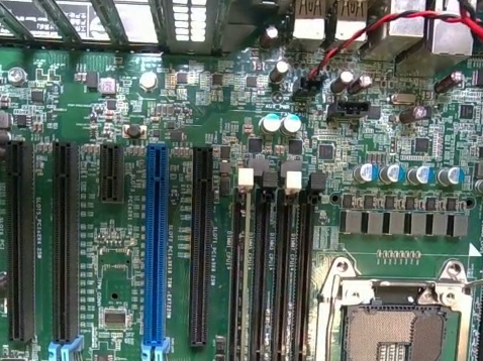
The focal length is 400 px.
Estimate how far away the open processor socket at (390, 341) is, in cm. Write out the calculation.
Actual size ≈ 7.8 cm
Edges: (318, 340), (469, 343)
Size in pixels = √((469 - 318)² + (343 - 340)²) = 151 px
Depth = focal length · actual size / size in pixels = 400 · 7.8 / 151 = 20.7 cm
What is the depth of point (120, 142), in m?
0.18
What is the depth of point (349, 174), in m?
0.19
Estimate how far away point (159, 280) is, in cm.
18.3
